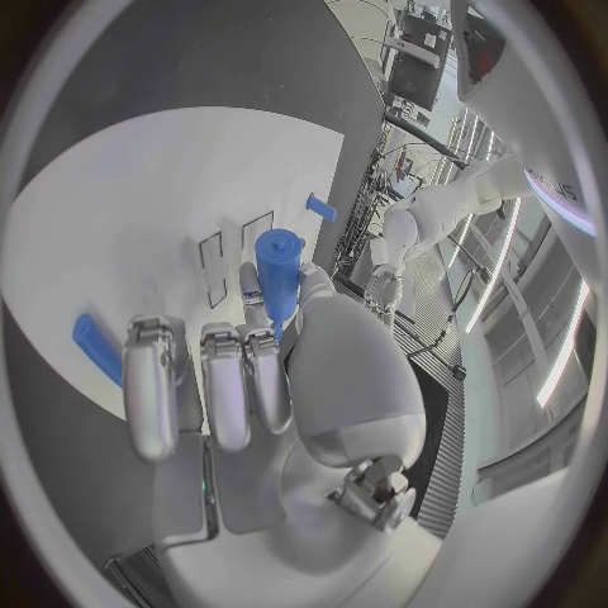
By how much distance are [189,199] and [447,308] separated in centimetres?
292.8

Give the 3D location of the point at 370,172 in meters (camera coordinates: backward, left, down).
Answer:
(-0.561, -0.282, -0.409)

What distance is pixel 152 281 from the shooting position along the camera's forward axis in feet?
0.28

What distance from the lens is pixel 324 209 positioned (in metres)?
0.21

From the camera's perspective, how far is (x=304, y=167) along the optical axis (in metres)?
0.18

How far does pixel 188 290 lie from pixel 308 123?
18.3cm

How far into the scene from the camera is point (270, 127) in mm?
112

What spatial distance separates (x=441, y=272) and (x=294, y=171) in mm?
3330

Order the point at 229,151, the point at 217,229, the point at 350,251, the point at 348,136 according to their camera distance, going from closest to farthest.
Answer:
the point at 229,151 → the point at 217,229 → the point at 348,136 → the point at 350,251

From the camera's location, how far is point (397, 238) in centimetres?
30.9

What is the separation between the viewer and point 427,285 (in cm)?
208.9

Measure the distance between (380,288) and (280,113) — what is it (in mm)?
331

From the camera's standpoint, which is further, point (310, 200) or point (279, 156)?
point (310, 200)

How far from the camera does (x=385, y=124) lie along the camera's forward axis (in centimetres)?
47.2

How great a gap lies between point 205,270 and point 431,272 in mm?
3121

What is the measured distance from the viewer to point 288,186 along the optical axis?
17.2 cm

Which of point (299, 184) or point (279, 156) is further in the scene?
point (299, 184)

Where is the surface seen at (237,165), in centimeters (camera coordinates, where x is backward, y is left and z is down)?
(-10.6, 4.5, -8.1)

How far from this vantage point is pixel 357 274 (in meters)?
0.87

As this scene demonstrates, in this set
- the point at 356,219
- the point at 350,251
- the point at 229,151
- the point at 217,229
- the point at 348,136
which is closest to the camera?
the point at 229,151

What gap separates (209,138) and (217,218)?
0.153 ft

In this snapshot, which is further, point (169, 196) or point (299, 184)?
point (299, 184)

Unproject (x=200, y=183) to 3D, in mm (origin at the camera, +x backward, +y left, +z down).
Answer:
(-88, 62, -61)
